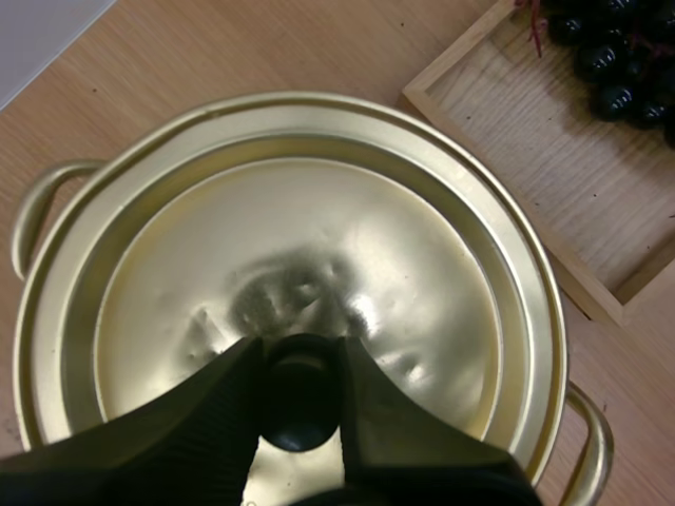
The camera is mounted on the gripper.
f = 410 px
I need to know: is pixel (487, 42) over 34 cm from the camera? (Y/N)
N
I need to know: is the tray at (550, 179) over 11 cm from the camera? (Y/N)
Y
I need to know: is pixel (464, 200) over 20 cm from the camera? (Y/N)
N
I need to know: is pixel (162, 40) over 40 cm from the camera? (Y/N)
N
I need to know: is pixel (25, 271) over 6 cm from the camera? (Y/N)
Y
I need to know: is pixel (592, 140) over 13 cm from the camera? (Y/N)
Y
